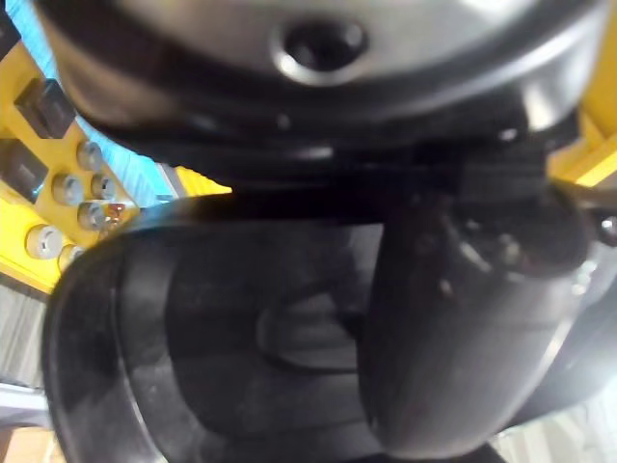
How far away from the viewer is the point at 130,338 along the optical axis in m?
0.078

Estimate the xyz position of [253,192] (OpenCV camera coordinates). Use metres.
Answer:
(-0.016, -0.013, 0.068)

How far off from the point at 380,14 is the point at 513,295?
4.5cm

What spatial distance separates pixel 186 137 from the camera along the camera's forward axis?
5.2 centimetres

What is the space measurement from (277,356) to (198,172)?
2.12 inches

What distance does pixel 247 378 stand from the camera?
84 millimetres

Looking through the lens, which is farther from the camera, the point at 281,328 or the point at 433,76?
the point at 281,328

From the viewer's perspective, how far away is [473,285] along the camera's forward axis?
1.77 inches

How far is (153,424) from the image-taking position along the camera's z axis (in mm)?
83

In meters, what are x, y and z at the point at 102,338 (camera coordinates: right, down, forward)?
(-0.055, 0.023, 0.072)

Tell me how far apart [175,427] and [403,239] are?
0.086 metres

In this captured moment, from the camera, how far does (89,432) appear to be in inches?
2.58

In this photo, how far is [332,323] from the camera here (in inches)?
3.16

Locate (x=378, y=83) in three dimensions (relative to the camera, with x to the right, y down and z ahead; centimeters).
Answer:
(0.9, -2.6, 4.5)

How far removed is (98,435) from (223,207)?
0.062m

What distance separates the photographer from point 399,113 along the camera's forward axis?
0.046 meters

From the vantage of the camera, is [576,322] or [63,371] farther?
[576,322]

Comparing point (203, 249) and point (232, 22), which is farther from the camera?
point (203, 249)

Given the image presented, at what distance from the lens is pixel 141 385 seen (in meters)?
0.081

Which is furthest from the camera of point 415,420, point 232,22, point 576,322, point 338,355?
point 576,322

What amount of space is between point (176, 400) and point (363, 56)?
3.80 inches

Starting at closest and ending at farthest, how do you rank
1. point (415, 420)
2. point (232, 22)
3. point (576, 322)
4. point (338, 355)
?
point (232, 22)
point (415, 420)
point (338, 355)
point (576, 322)

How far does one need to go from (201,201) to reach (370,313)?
0.156 feet
